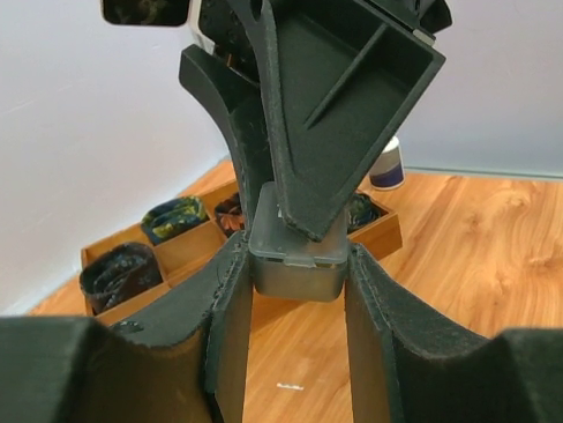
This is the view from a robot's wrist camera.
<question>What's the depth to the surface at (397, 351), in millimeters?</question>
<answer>The surface at (397, 351) has a depth from the camera of 68 mm.</answer>
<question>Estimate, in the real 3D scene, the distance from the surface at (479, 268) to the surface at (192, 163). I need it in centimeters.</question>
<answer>Straight-line distance, the surface at (479, 268) to the surface at (192, 163): 58.2 cm.</answer>
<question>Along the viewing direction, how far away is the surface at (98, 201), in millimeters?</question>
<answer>In this image, the depth of the surface at (98, 201) is roughly 731 mm.</answer>
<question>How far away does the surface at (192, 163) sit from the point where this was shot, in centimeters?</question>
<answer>Seen from the camera, the surface at (192, 163) lies at a depth of 87.8 cm.</answer>
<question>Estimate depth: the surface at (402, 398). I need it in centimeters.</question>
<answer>The distance between the lens and the surface at (402, 398) is 6.5 cm.</answer>
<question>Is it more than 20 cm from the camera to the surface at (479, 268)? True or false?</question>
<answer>true</answer>
